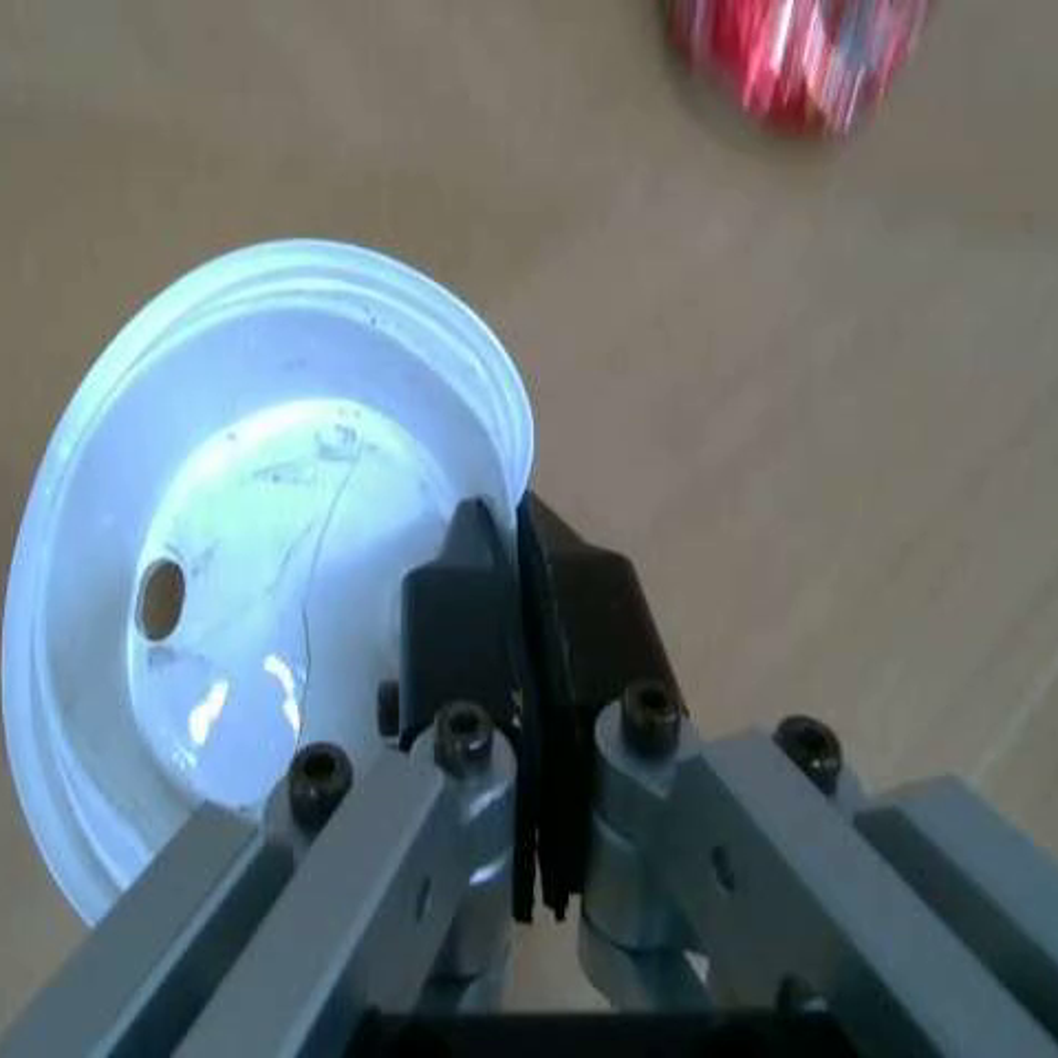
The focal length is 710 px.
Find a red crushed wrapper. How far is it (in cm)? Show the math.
Position in the image: (796, 45)
Opposite edges: (686, 68), (900, 68)
Size in pixels = 900 - 686 = 214 px
Actual size ~ 6.3 cm
Distance = focal length * actual size / size in pixels = 710 * 6.3 / 214 = 20.9 cm
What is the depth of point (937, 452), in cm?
20.4
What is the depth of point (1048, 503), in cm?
20.2
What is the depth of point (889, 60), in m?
0.212
